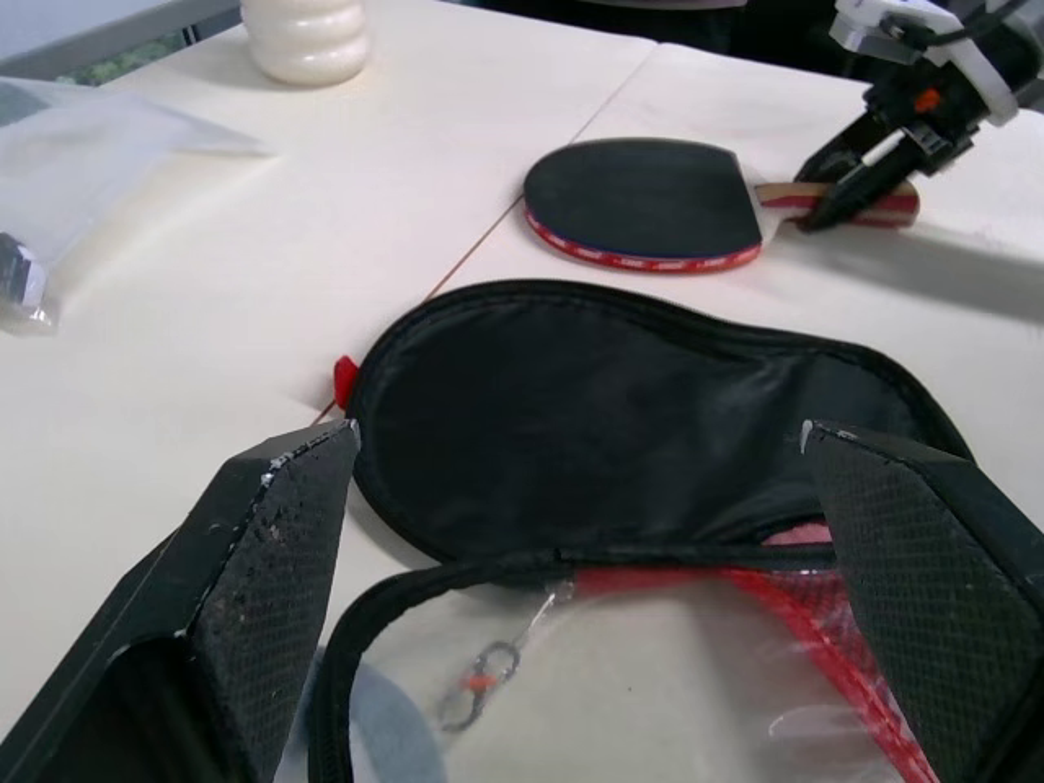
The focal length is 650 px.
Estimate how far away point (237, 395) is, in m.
0.294
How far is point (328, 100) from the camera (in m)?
0.516
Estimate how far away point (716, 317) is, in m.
0.324
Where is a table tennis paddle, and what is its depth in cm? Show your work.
Location: (646, 204)
Edge pixels: (526, 205), (813, 205)
Size in pixels = 813 − 526 = 287 px
Actual size ≈ 18.2 cm
Depth = focal length × actual size / size in pixels = 650 × 18.2 / 287 = 41.2 cm
